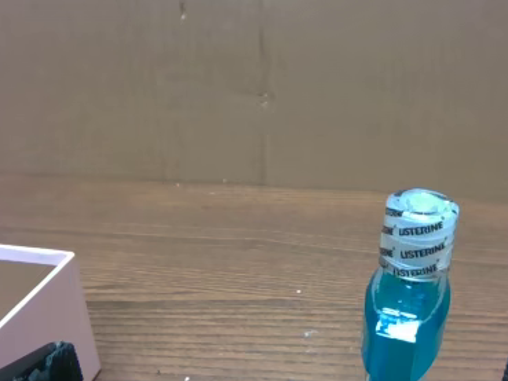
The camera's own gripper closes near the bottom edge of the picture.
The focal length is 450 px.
The left/right gap between the gripper fingers and the bottle measures 2 inches right.
In the pointing direction, the distance still to close between the jaws and the bottle is 4 inches.
